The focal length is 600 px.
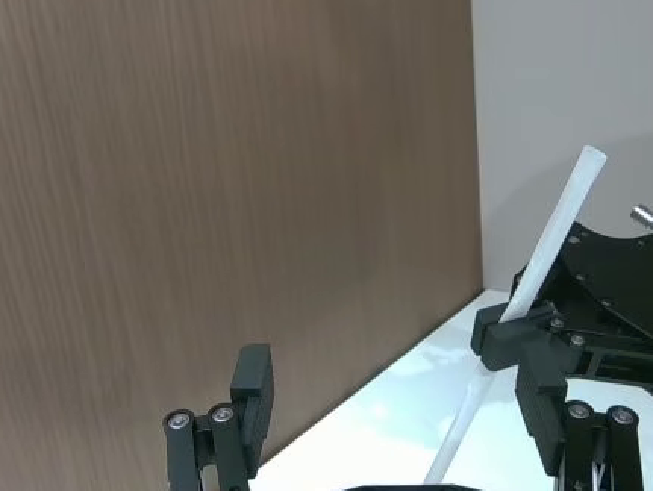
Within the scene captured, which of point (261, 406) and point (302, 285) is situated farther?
point (302, 285)

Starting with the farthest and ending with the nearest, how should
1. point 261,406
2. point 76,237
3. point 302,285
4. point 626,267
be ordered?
point 302,285, point 76,237, point 626,267, point 261,406

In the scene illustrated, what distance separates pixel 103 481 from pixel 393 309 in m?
0.367

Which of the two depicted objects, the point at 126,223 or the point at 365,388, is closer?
the point at 126,223

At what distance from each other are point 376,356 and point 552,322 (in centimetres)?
47.9

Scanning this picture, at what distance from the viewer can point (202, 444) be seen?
6.24 inches

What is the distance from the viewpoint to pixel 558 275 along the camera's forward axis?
9.63 inches

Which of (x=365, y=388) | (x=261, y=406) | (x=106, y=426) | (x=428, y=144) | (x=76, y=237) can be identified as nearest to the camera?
(x=261, y=406)

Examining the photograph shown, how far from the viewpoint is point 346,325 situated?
0.639 metres

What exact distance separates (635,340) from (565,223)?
0.182 feet

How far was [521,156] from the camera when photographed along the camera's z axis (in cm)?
76.2

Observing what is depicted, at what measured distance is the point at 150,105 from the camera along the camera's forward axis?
430 mm

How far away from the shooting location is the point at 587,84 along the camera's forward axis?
68.4 centimetres

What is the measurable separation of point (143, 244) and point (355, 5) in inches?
12.45

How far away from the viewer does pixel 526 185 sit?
771 mm

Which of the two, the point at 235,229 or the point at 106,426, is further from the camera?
the point at 235,229

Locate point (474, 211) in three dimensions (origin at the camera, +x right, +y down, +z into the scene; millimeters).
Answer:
(211, -48, 832)

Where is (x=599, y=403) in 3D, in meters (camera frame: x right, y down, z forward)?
(0.274, 0.159, 0.578)

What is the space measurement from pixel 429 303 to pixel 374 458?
26.6cm

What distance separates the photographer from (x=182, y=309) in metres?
0.474

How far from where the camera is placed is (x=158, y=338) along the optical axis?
46.0 cm

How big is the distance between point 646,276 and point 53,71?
35.1cm

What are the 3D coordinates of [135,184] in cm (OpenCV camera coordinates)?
(-13.3, -4.3, 42.9)
